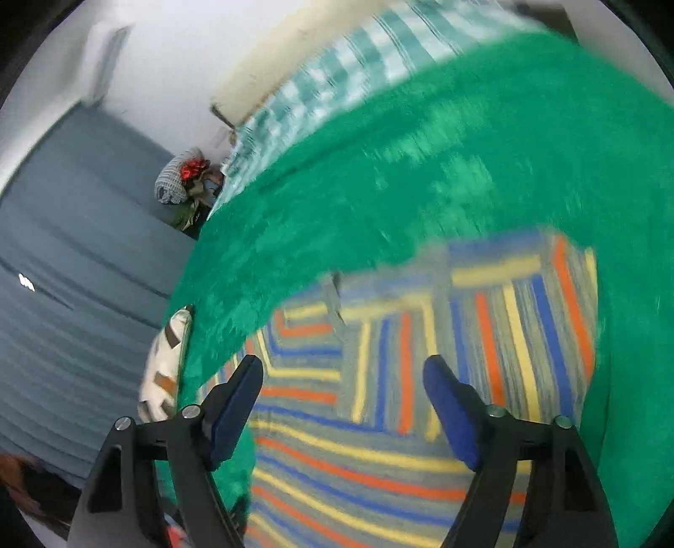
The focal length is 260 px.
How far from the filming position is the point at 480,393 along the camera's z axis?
15.8cm

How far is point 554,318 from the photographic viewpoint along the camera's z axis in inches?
5.39

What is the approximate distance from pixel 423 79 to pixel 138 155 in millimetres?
2463

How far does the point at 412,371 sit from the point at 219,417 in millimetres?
171

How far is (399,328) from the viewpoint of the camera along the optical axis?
0.233 meters

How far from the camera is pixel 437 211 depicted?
268mm

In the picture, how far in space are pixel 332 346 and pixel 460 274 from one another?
155 millimetres

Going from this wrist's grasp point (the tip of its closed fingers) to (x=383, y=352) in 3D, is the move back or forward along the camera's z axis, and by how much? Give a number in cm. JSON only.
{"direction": "forward", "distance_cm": 10.6}

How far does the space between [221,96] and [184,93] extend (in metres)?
0.433

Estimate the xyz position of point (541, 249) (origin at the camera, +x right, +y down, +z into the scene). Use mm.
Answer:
(164, -33, 160)

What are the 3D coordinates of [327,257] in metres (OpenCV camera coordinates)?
(-0.016, -0.045, 0.367)

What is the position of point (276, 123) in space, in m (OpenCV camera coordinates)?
(-0.320, -0.852, 1.111)

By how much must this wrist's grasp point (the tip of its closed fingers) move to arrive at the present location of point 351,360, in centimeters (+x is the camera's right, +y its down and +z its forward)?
(1.2, 3.5, 12.8)

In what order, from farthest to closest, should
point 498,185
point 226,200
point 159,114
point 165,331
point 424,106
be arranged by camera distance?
point 159,114
point 226,200
point 165,331
point 424,106
point 498,185

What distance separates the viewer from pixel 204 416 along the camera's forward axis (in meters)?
0.070

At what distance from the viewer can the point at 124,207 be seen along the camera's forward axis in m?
1.481

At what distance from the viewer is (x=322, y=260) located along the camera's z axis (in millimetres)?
372

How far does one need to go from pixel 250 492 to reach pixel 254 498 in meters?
0.013

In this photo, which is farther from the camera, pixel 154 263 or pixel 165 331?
pixel 154 263

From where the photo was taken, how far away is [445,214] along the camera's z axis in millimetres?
258

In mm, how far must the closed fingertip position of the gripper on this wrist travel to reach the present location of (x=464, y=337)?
114

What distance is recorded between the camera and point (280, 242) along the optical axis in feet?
1.625

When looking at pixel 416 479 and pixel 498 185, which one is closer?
pixel 416 479

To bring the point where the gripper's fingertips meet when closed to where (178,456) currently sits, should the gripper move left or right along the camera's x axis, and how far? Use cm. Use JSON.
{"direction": "left", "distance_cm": 4.7}

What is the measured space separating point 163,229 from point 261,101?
1239mm

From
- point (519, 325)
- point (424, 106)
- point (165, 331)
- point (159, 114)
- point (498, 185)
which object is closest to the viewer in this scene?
point (519, 325)

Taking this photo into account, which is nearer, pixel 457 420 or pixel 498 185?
pixel 457 420
